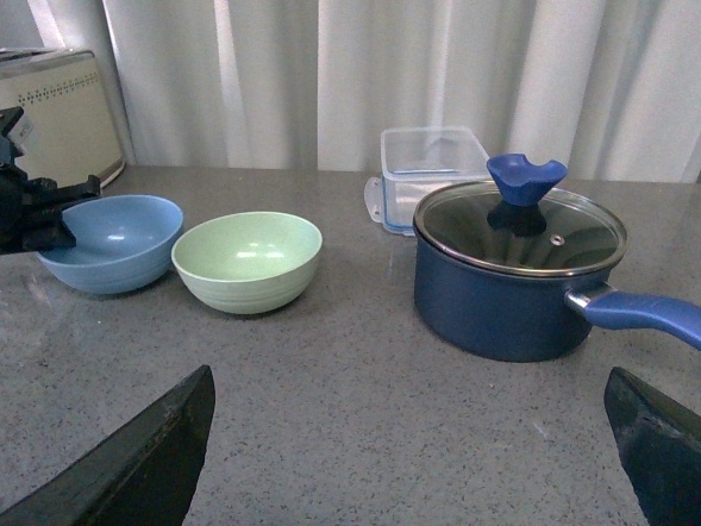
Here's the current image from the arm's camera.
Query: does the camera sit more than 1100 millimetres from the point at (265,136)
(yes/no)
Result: No
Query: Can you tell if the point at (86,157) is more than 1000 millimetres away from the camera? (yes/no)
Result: No
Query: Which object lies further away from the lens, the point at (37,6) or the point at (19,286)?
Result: The point at (37,6)
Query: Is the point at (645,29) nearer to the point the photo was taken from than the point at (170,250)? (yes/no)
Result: No
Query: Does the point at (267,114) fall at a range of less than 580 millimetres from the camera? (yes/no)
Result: No
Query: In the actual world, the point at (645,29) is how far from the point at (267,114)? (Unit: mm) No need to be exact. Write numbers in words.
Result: Five hundred fifty-three millimetres
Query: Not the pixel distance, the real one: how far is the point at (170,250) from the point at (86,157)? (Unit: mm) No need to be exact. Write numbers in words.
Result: Three hundred twenty-nine millimetres
